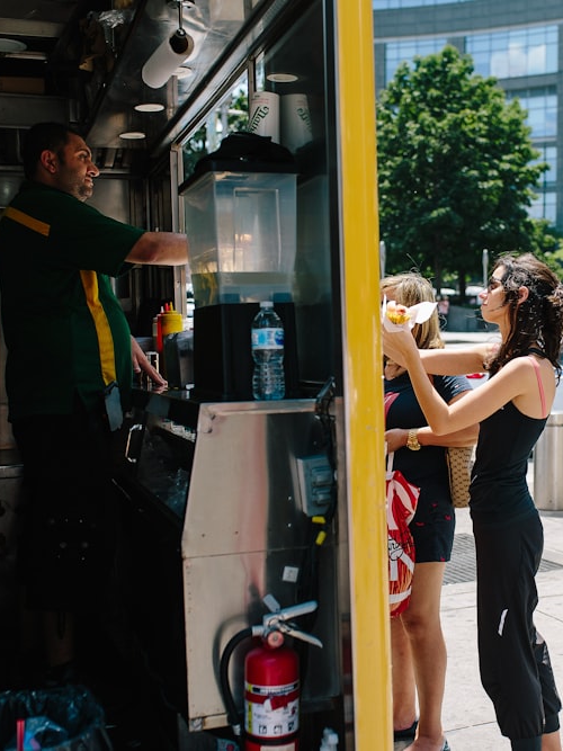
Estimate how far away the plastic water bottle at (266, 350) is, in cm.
270.5
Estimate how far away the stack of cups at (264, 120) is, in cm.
322.9
